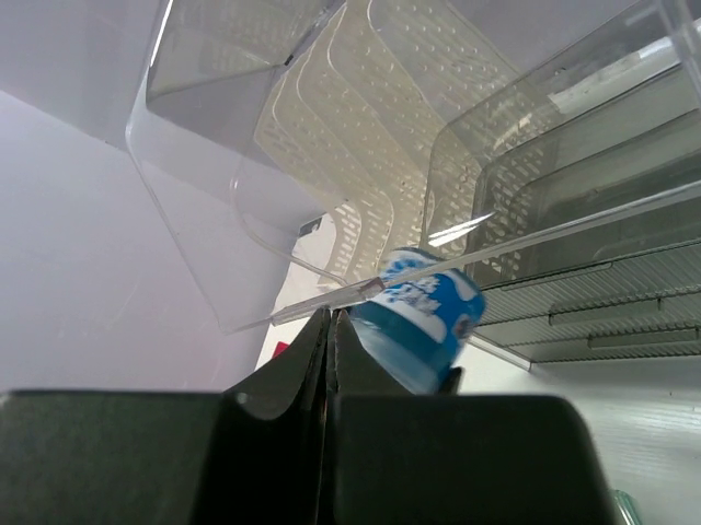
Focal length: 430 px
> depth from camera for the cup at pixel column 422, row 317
Around 21.9 centimeters
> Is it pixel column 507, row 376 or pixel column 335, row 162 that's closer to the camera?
Pixel column 507, row 376
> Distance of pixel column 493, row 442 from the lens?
Around 3.1 centimeters
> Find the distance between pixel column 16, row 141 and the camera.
Around 88.4 centimeters
